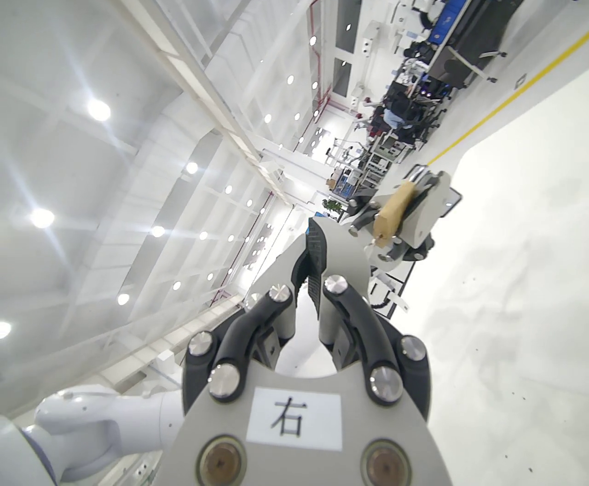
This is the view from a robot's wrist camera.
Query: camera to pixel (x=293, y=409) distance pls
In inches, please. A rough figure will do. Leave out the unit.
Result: 2
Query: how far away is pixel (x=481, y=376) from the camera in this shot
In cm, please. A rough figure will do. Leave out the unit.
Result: 25
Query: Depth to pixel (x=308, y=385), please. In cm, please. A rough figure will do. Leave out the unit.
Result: 6
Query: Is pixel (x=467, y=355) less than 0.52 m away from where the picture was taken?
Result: yes
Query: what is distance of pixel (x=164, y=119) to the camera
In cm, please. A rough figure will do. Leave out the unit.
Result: 341
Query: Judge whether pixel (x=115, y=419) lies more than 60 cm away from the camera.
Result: no
